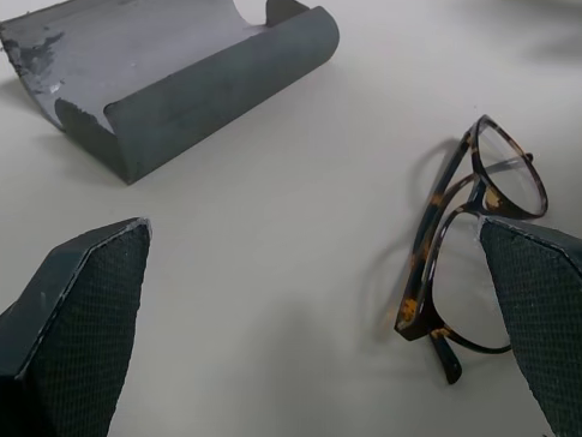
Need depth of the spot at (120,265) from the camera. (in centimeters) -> 8.4
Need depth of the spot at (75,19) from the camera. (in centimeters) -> 25.5
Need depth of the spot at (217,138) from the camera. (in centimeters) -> 24.3
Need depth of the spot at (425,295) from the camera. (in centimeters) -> 16.1
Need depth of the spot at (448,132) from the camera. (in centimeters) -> 24.9
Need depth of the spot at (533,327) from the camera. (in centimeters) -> 8.6
